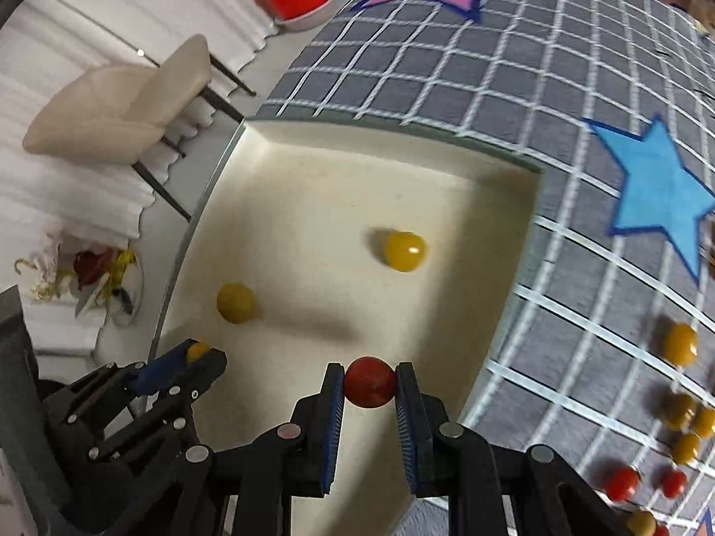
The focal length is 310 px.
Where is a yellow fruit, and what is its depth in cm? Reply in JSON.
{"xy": [236, 303], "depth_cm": 18.0}
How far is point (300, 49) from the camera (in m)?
1.017
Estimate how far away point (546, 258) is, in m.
0.146
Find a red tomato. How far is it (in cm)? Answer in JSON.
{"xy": [370, 381], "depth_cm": 11.1}
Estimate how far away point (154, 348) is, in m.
0.196
